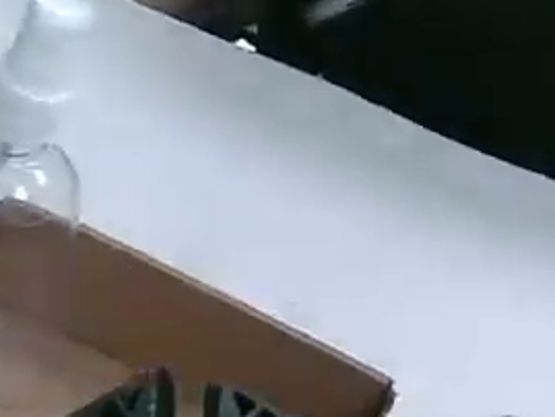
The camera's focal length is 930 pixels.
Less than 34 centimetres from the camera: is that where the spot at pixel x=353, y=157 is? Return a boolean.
false

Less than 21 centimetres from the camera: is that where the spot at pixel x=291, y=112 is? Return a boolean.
false

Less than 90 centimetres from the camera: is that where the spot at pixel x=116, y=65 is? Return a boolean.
true

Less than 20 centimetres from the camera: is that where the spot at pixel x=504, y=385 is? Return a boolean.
false

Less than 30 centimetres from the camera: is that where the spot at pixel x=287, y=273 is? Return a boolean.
false

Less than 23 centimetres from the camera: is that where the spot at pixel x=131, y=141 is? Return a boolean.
false

